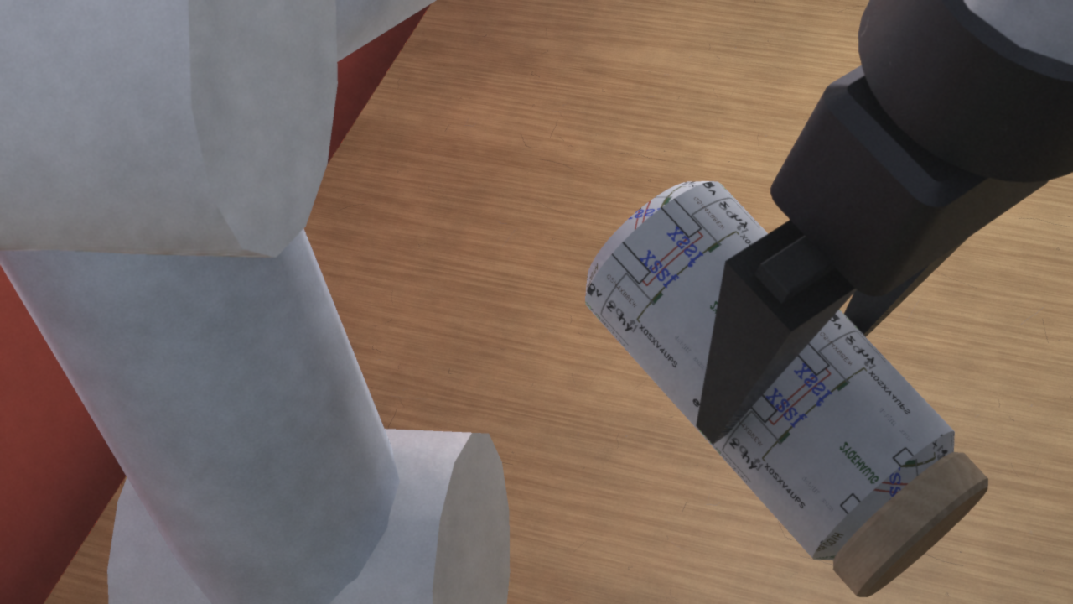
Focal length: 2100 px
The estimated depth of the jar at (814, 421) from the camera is 650 mm.
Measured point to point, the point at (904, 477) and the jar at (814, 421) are 32 mm apart.
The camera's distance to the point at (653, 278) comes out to 671 mm.
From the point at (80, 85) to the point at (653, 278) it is 235 mm.
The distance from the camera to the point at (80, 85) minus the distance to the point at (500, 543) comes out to -292 mm.
